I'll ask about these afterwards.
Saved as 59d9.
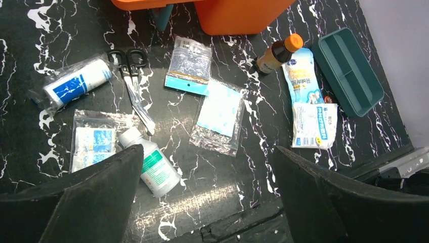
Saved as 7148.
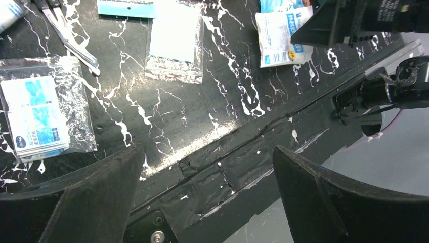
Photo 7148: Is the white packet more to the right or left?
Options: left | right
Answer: right
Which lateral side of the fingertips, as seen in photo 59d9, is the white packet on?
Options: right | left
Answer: right
